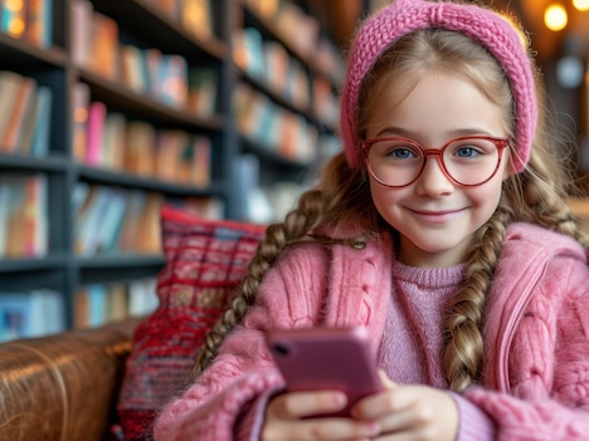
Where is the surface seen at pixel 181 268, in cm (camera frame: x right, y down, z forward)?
(-21, 9, 137)

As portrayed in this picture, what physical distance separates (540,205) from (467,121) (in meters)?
0.30

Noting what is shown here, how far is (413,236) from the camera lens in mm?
1093

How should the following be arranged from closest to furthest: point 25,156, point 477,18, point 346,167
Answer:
point 477,18, point 346,167, point 25,156

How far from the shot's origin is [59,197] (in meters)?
2.36

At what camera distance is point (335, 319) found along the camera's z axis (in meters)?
1.09

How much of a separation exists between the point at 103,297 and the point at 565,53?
19.7 ft

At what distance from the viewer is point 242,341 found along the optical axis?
1106mm

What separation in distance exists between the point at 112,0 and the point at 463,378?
2.27m

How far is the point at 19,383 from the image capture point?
116 cm

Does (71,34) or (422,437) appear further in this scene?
(71,34)

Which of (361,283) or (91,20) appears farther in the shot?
(91,20)

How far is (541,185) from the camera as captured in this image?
1.23 meters

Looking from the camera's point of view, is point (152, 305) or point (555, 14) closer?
point (555, 14)

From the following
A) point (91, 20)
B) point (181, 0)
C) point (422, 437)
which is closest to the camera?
point (422, 437)

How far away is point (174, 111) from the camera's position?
10.3 ft

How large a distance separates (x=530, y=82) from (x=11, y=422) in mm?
935

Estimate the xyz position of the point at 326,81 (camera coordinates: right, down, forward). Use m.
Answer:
(0.25, -1.06, 5.60)

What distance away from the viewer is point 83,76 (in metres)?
2.51

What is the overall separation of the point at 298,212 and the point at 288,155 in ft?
11.5

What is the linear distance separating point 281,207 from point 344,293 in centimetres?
340

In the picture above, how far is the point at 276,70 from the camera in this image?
4.47 metres

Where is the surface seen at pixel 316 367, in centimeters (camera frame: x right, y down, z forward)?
(2, 14, 71)
